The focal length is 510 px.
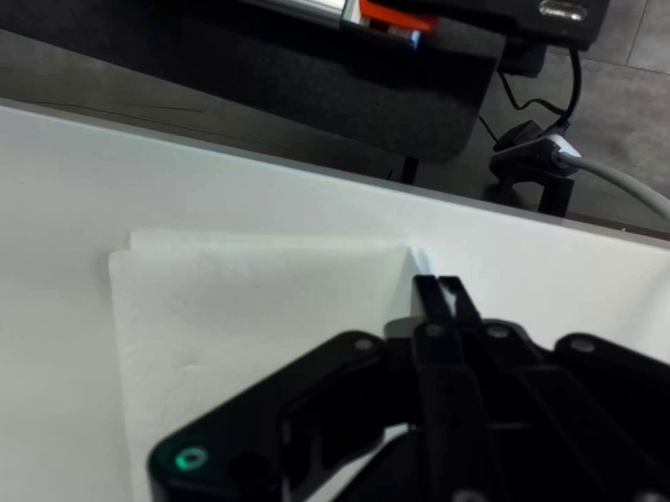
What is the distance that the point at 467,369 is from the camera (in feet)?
0.340

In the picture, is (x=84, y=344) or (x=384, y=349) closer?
(x=384, y=349)

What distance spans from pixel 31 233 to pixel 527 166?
0.468 metres

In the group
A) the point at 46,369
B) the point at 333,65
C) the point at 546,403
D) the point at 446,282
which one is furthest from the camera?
the point at 46,369

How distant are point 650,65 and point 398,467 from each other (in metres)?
1.132

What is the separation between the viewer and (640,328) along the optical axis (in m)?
0.257

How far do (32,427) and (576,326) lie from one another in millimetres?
326

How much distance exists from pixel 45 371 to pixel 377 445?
0.874 feet

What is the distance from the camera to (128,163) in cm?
27.4

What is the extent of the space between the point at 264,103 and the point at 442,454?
250 millimetres

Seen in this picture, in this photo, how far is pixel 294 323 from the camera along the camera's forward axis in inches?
9.93

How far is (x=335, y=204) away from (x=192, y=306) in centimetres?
8.8

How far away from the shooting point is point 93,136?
27.3cm

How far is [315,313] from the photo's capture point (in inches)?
9.95

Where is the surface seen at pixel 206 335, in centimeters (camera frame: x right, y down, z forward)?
(-6.3, 4.2, 25.2)

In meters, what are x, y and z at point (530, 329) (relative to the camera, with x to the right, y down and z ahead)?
(0.101, 0.041, 0.264)

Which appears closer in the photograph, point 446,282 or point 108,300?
point 446,282

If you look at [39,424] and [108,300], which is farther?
[39,424]

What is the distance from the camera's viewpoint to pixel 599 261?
0.827 feet

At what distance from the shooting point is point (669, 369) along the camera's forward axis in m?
0.110

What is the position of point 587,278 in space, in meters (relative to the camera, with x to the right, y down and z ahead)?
(0.126, 0.014, 0.255)

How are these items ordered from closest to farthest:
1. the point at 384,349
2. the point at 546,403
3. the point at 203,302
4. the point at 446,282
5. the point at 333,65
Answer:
the point at 546,403, the point at 384,349, the point at 446,282, the point at 203,302, the point at 333,65

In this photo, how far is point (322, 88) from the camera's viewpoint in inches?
11.26
